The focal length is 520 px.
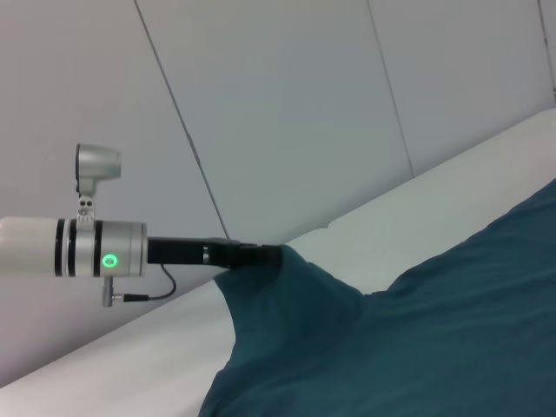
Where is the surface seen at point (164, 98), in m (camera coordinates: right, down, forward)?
(-0.180, -0.171, 0.804)

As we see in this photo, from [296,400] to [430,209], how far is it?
1.453ft

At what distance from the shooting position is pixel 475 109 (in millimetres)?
1074

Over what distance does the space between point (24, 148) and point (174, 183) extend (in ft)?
0.70

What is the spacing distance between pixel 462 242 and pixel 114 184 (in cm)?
50.4

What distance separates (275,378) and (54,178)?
44.9cm

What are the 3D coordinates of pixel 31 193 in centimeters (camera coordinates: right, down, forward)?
(-35.5, -2.5, 75.0)

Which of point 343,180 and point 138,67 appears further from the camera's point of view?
point 343,180

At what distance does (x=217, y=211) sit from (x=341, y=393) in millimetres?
468

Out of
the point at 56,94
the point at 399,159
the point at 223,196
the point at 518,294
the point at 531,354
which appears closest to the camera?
the point at 531,354

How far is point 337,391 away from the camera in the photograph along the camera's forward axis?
472 mm

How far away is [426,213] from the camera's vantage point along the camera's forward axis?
0.82m

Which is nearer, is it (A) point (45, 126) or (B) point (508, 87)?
(A) point (45, 126)

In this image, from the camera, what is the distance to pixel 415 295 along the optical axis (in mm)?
586

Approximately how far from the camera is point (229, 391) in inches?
21.02

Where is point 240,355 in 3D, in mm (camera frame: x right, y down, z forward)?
(-47, 160, 583)

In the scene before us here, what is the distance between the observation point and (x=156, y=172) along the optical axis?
82.0 cm

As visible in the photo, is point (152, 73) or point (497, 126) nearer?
point (152, 73)

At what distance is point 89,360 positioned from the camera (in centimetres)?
73.9

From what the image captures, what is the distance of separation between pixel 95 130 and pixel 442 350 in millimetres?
565

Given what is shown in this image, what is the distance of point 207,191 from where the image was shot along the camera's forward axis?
86.2 centimetres

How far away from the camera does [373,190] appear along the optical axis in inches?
39.53

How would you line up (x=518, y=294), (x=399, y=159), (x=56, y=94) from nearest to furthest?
(x=518, y=294), (x=56, y=94), (x=399, y=159)
